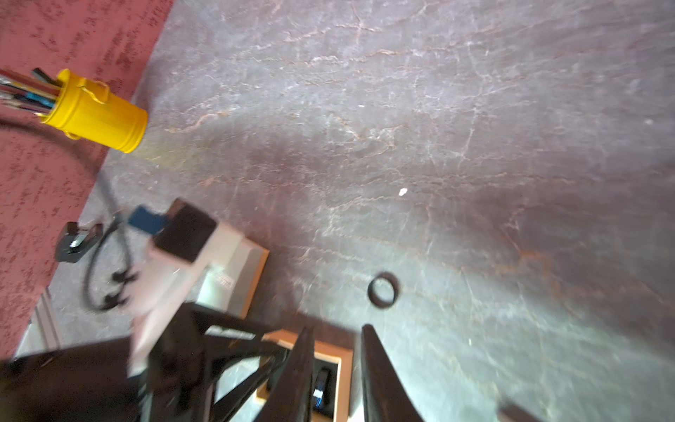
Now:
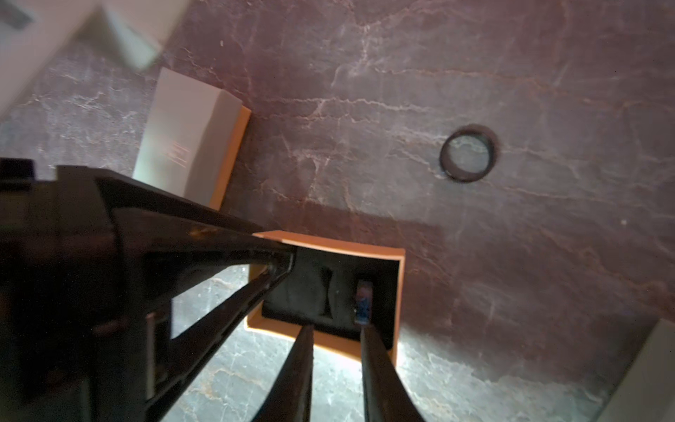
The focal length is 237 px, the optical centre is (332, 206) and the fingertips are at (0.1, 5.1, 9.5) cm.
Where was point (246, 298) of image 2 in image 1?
[256, 378]
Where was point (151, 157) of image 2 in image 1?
[212, 283]
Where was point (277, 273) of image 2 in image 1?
[276, 363]
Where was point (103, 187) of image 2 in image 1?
[191, 318]
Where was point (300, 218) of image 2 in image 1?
[293, 322]
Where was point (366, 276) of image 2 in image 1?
[326, 368]
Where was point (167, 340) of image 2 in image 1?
[213, 403]
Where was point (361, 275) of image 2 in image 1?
[324, 368]
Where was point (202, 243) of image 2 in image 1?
[234, 348]
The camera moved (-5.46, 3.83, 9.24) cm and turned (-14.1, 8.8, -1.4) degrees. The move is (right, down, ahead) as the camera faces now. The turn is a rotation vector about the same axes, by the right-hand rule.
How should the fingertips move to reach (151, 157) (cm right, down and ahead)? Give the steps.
In image 1: (212, 283)
Lens distortion: small, but non-square pixels can throw off triangulation
Depth by eye ≈ 14.3 cm
Right of the camera ≈ -10.9 cm
Down from the camera ≈ -2.7 cm
Offset = (right, down, depth) - fingertips = (-10.9, -2.7, 14.3) - (0.1, 5.1, 9.5) = (-11.0, -7.8, 4.8) cm
If I closed now, would that point be between the fingertips? no
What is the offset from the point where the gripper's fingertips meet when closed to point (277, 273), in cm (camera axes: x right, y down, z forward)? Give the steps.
In image 1: (276, 363)
Lens distortion: small
With the camera's turn undone = (276, 363) rotated by (14.1, -8.8, 1.4) degrees = (242, 293)
Parallax in x = 242 - 277 = -35 px
Pixels from centre = 242 - 332 = -90 px
Depth = (focal length × move right - pixels from centre × move ahead) / parallax = (237 × (-5.46) - (-90) × 9.24) / (-35) = (-1294.02 - (-831.6)) / (-35) = -462.42 / (-35) = 13.2 cm
Right of the camera ≈ -3.0 cm
Down from the camera ≈ 3.5 cm
Offset = (right, down, depth) - fingertips = (-3.0, 3.5, 13.2) - (0.1, 5.1, 9.5) = (-3.1, -1.6, 3.7) cm
If I closed now, would that point be between the fingertips? no
